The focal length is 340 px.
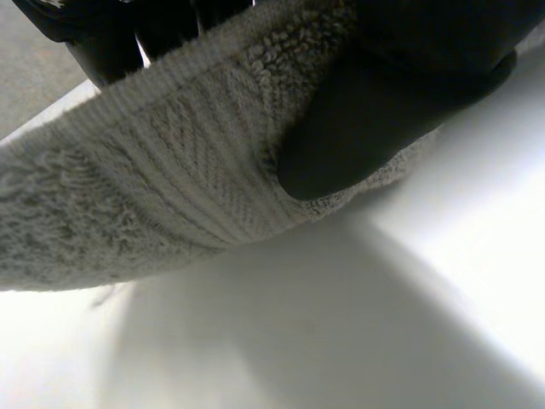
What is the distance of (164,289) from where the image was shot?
0.183 m

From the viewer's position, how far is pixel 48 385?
182mm

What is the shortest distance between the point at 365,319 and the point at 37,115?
0.694 metres

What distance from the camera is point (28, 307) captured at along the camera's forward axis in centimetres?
23.2

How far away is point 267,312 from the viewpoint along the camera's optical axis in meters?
0.151

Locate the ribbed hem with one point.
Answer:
(188, 163)

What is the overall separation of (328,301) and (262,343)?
3.4cm

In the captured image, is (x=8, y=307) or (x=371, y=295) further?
(x=8, y=307)

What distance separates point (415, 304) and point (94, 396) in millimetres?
160

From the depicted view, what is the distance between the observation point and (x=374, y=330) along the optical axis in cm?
13.0

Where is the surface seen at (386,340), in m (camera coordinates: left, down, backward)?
(-0.043, 0.051, -0.126)

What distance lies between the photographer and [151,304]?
18.2cm

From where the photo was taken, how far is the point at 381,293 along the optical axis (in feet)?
0.446

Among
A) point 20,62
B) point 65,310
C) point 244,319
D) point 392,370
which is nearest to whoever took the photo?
point 392,370

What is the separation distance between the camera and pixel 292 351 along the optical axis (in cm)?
13.8

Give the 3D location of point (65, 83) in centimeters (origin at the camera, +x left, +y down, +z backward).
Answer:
(38.1, -22.8, -60.8)

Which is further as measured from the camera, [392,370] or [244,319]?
[244,319]
